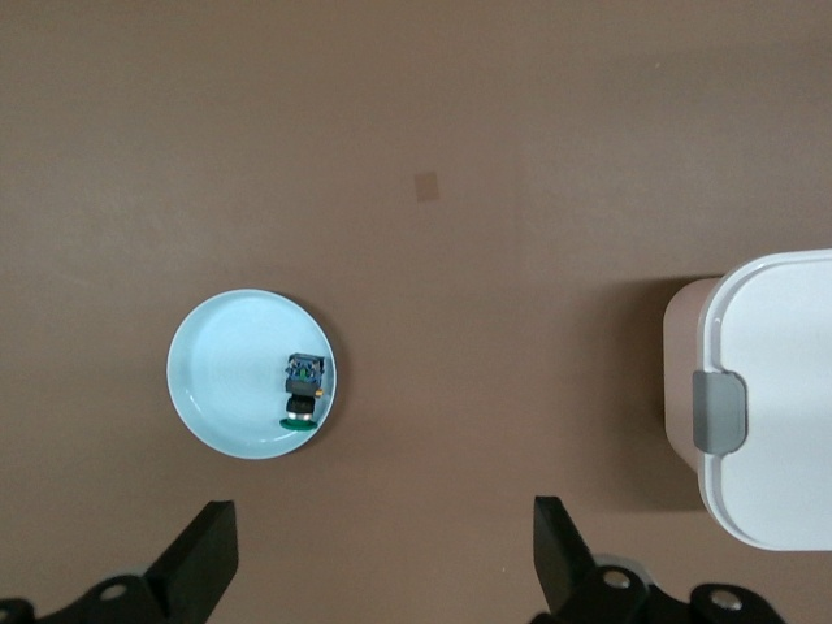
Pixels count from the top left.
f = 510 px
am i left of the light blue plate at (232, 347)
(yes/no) No
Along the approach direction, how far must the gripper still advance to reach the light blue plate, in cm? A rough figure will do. Roughly 39 cm ahead of the tips.
